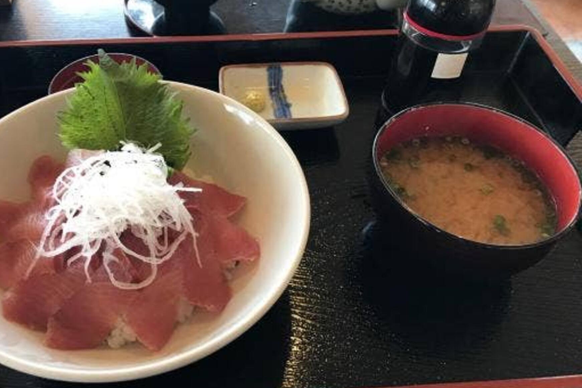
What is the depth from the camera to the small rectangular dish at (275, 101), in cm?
45.9
